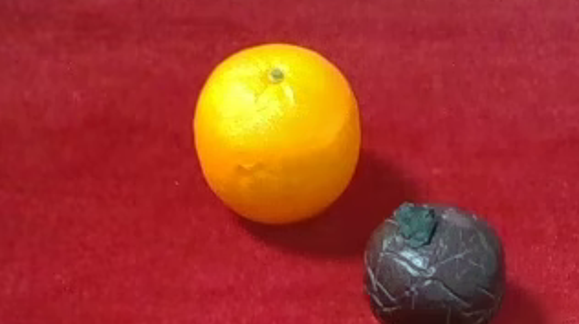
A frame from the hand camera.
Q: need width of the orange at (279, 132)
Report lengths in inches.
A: roughly 2.8 inches
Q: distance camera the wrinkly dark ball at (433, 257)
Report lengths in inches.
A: roughly 17.3 inches
